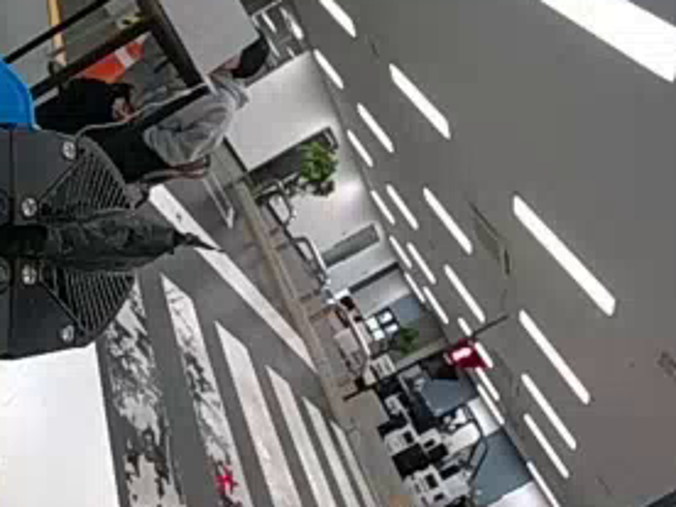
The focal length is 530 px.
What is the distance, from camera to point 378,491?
6.621 meters

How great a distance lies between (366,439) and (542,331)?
265.7 centimetres

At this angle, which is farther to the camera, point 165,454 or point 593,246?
point 593,246

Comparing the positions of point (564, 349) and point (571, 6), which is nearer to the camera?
point (571, 6)

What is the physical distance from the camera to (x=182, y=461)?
2.325 metres

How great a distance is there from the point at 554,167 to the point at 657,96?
1.341m

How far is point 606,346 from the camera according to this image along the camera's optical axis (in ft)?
15.908

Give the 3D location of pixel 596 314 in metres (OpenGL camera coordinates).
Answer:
(2.187, -0.518, -4.698)

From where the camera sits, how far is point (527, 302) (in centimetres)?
628.6

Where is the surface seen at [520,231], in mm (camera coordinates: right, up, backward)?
(1754, 218, -5285)

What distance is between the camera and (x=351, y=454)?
20.548ft

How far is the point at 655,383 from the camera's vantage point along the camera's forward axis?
4332mm

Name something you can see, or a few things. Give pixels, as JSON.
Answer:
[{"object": "packet", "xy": [121, 241]}]

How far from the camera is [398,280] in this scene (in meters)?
8.336

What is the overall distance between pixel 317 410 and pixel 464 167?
119.06 inches

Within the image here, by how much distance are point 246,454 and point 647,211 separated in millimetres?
2719

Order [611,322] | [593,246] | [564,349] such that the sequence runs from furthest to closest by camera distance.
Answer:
[564,349]
[611,322]
[593,246]

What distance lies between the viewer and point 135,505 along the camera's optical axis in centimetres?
184.9
